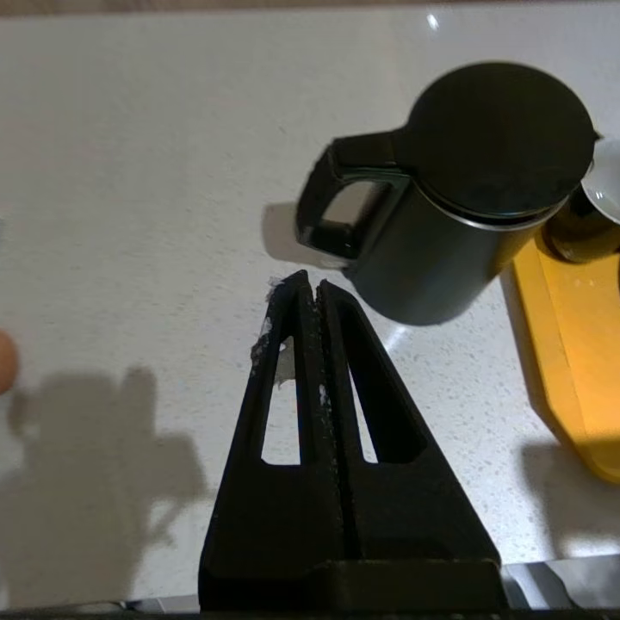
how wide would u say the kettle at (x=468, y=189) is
4.8 in
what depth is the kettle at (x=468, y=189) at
14.1 in
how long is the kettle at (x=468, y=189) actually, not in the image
8.9 in
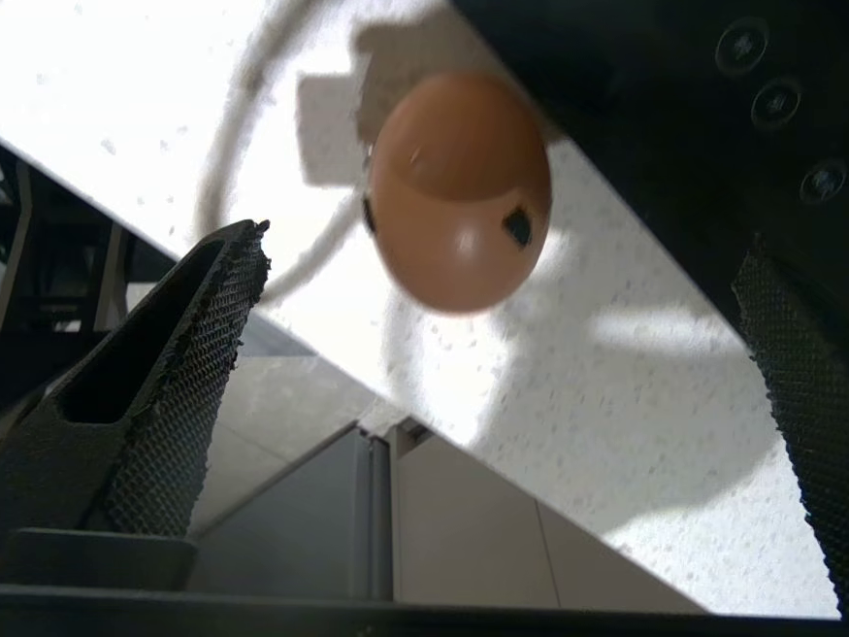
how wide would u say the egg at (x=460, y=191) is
1.6 in
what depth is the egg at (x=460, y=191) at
5.0 in
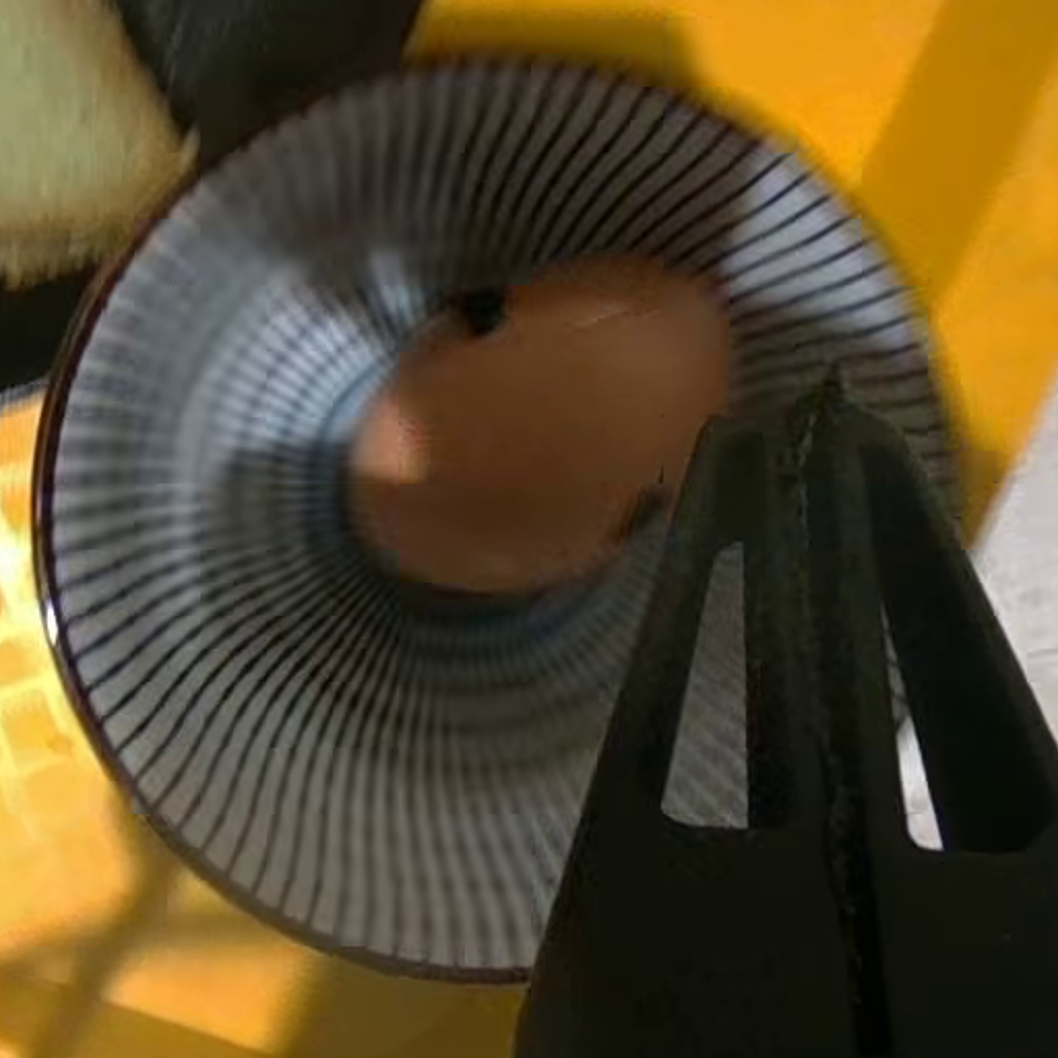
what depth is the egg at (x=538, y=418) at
6.9 in
